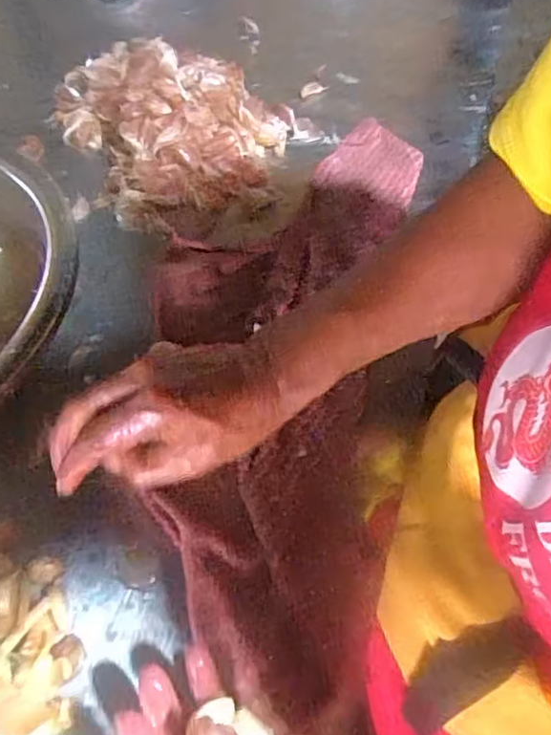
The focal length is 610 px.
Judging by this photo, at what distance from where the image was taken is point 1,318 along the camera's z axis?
0.47m

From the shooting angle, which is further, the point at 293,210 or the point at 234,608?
the point at 293,210

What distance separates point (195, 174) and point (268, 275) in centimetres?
13.4

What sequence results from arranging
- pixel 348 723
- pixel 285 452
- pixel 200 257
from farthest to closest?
pixel 200 257 → pixel 285 452 → pixel 348 723

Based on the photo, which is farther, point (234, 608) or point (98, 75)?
point (98, 75)

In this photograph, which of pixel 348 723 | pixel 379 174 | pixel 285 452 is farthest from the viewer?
pixel 379 174

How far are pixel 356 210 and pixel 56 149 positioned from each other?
30.9 cm

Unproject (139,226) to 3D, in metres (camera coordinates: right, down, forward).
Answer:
(-0.126, -0.133, 0.555)

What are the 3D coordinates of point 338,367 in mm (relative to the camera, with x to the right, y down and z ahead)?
(38, -3, 372)

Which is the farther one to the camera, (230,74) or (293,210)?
(230,74)

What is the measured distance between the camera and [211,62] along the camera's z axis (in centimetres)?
61.9

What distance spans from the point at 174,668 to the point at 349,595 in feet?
0.38

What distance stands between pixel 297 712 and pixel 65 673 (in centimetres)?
13.7

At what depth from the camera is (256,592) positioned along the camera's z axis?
411mm

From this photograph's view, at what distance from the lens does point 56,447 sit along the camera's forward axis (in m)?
0.37

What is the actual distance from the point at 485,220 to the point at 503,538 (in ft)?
0.62

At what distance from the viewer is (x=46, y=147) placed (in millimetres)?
594

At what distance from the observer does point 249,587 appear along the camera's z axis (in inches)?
16.19

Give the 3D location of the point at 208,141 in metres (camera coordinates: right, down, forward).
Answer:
(-0.065, -0.218, 0.561)

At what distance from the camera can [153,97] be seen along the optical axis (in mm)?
573

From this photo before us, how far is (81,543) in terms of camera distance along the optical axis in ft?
1.39

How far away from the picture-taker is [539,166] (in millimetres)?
335

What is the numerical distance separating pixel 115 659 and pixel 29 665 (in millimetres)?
49
